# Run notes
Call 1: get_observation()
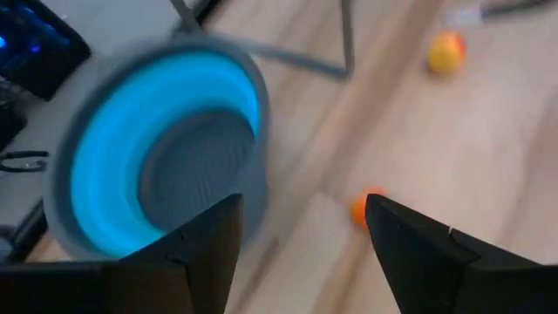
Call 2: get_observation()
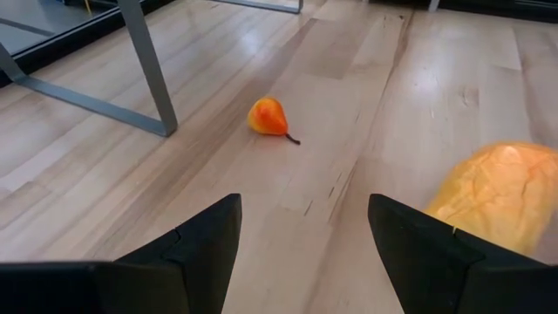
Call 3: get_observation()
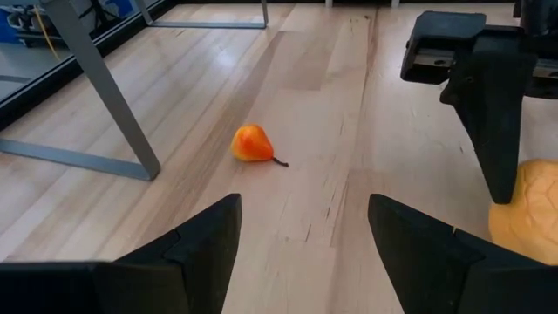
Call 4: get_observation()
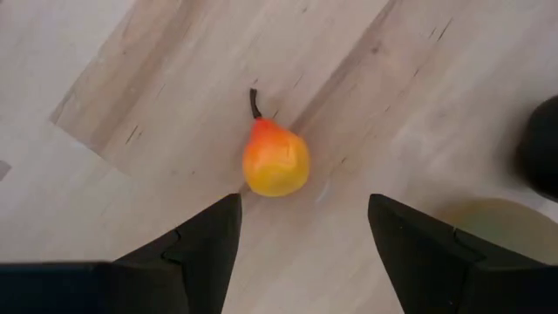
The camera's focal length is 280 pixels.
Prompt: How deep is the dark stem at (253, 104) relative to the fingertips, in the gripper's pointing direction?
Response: Approximately 4.3 cm

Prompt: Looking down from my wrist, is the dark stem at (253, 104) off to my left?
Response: Yes

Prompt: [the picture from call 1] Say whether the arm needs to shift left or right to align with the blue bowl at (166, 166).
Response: Left

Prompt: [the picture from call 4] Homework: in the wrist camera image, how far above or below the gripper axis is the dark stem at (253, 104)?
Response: 3.4 cm up

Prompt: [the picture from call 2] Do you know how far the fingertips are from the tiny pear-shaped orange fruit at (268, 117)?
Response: Approximately 14.2 cm

